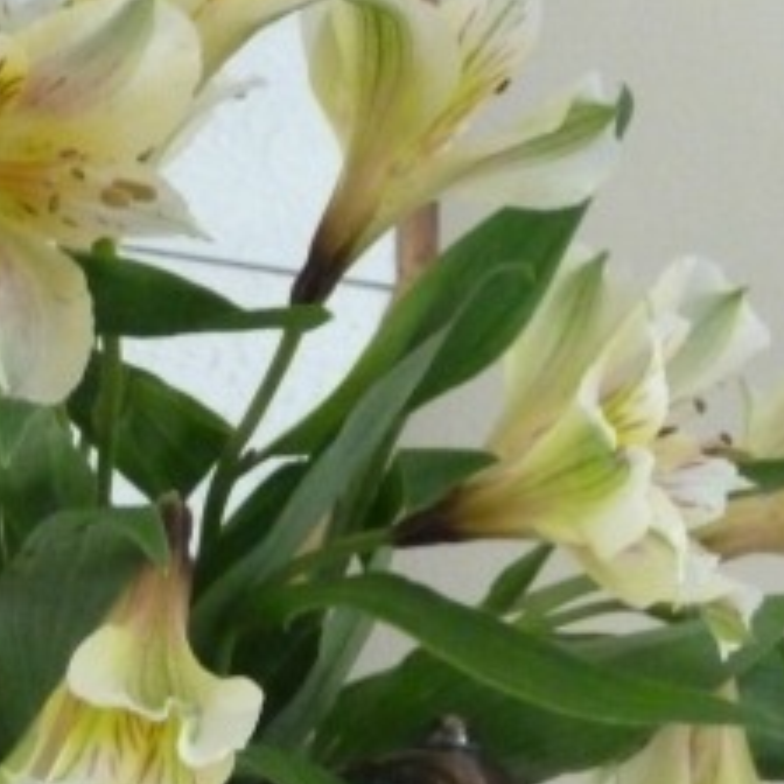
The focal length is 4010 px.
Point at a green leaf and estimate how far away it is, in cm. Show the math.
Location: (533, 659)
Opposite edges: (309, 603), (733, 726)
Size in the image = sqrt((733 - 309)^2 + (726 - 603)^2) = 441 px
Real size: about 7.6 cm
Depth = focal length * real size / size in the image = 4010 * 7.6 / 441 = 69.1 cm
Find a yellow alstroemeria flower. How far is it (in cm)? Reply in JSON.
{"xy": [29, 166], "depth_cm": 66.1}
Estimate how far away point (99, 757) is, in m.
0.649
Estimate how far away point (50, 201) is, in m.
0.665
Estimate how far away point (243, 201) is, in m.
1.003
